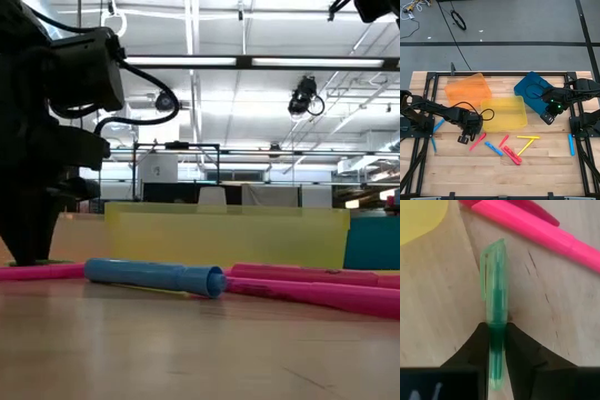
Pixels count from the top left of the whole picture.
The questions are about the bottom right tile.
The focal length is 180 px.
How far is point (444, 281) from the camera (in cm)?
10.4
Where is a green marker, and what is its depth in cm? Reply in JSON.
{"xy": [494, 283], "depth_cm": 9.7}
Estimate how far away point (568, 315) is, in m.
0.106
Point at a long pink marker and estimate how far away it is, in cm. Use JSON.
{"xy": [569, 245], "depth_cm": 9.1}
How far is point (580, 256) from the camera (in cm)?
9.4
